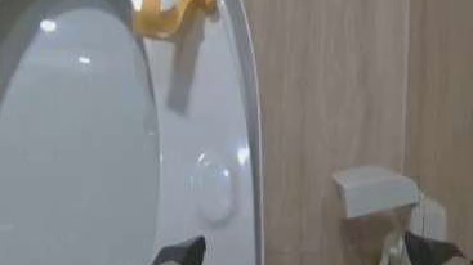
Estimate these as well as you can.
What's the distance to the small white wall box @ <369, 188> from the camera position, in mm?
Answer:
approximately 621 millimetres
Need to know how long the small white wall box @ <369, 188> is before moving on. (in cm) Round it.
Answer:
approximately 11 centimetres
